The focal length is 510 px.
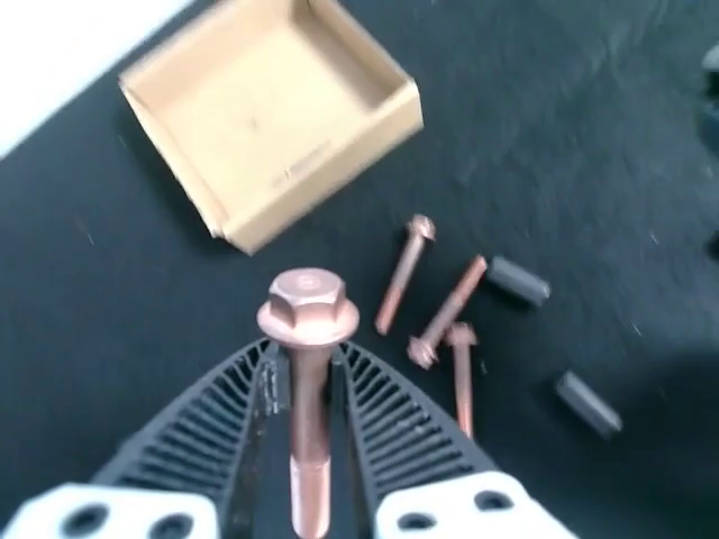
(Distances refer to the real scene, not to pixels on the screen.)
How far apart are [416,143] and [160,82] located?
0.671 ft

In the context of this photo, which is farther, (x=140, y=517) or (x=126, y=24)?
(x=126, y=24)

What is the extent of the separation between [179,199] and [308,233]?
0.115 metres

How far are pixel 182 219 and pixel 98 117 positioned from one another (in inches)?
5.46

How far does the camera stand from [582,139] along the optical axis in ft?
1.011

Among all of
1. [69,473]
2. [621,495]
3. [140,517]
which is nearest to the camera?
[140,517]

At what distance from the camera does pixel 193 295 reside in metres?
0.362

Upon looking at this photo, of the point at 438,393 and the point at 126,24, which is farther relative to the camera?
the point at 126,24

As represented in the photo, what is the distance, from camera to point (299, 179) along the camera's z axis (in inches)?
12.97

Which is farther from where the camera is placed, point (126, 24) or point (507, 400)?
point (126, 24)

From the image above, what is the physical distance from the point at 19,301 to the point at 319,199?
0.262 meters

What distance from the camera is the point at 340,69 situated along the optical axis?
1.230 ft

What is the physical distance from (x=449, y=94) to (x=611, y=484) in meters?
0.252

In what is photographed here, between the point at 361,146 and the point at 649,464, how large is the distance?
238 millimetres

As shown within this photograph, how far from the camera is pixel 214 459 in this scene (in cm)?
8.6

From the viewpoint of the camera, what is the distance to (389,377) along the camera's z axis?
0.342 ft

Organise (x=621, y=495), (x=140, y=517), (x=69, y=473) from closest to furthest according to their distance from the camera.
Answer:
(x=140, y=517), (x=621, y=495), (x=69, y=473)

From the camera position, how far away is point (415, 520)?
2.85 inches

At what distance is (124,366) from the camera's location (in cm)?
36.3

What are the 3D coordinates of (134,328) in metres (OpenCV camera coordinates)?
(-0.162, 0.041, 0.370)

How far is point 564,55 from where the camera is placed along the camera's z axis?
32.7cm

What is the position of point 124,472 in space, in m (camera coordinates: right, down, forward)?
(-0.036, 0.031, 0.079)

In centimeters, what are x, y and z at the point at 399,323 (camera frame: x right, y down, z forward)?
(2.6, 3.2, 31.2)
